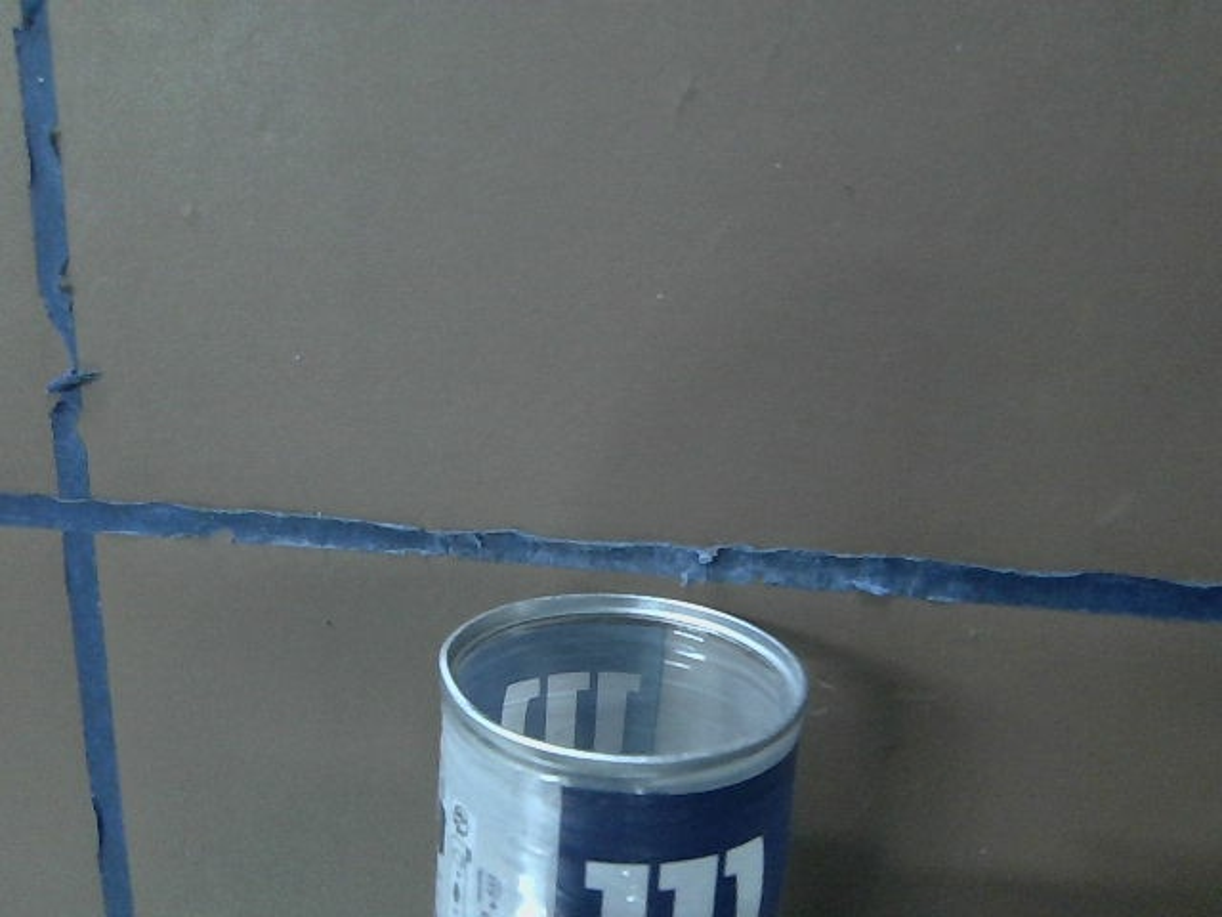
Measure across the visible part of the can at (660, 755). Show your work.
True span ≈ 6.9 cm
Endpoints: (442, 755), (795, 755)
Apparent span = 795 − 442 = 353 px
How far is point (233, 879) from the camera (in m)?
0.262
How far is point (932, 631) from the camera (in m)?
0.211
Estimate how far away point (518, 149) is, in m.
0.207
